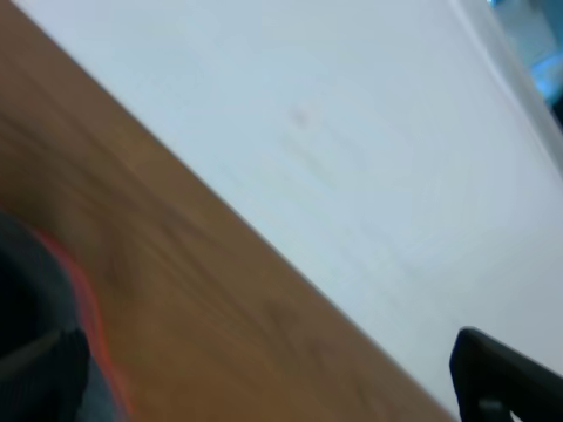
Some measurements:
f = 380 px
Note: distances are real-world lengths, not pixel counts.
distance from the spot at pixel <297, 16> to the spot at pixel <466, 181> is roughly 27.8 cm
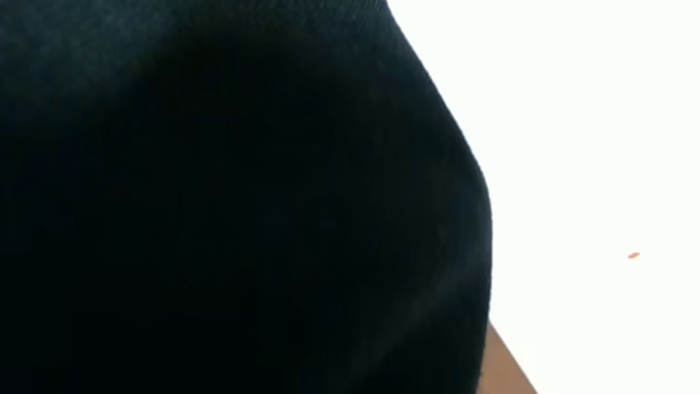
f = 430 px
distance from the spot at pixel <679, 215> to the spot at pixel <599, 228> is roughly 5.9 cm
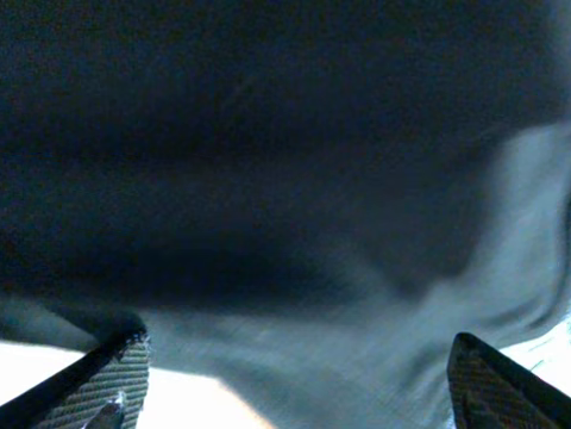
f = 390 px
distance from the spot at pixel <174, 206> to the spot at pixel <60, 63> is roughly 3.8 cm
